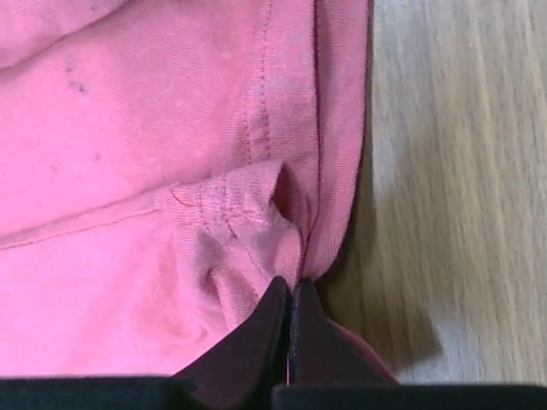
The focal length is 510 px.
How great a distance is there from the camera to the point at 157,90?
0.570ft

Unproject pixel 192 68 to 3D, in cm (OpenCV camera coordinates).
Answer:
(-2.6, -4.4, 16.8)

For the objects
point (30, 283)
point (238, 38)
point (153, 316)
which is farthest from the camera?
point (30, 283)

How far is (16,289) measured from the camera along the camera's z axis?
22.6 cm

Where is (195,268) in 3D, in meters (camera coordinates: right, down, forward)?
(-0.027, 0.022, 0.179)

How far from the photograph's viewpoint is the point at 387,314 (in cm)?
16.2

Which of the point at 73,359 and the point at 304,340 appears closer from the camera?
the point at 304,340

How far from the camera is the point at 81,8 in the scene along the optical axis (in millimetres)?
173

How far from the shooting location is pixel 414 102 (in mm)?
145

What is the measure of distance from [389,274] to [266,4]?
9.1 centimetres

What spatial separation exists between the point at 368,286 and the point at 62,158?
0.12 meters

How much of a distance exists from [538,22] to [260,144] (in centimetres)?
8.5

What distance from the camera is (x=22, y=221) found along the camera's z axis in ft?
0.70

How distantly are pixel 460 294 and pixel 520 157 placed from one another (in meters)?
0.04

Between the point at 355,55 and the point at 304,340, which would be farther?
the point at 355,55

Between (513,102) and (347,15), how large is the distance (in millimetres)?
52

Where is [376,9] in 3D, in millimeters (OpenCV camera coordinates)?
(29, -55, 144)

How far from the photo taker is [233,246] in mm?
173

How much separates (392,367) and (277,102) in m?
0.09

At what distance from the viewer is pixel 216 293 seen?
18.2cm

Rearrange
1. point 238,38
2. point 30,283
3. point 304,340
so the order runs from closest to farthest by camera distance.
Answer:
point 304,340, point 238,38, point 30,283

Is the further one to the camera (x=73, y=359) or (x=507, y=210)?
(x=73, y=359)

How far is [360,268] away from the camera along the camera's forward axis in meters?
0.16
